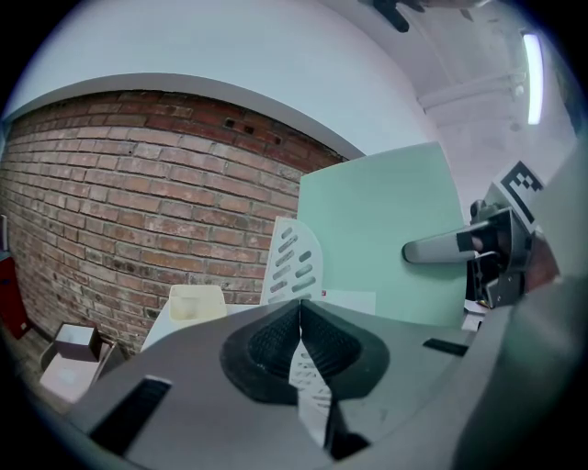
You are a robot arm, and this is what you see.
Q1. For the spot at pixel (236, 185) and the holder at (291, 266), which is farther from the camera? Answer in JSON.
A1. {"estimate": "spot at pixel (236, 185)"}

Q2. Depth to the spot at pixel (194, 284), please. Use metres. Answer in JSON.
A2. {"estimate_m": 0.406}

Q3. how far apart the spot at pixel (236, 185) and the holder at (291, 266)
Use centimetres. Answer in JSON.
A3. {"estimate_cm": 38.2}

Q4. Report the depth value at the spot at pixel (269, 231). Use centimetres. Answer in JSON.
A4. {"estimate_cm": 51.6}

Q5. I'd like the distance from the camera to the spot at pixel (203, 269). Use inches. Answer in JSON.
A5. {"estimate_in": 16.5}

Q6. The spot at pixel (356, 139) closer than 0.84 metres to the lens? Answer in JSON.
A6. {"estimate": true}

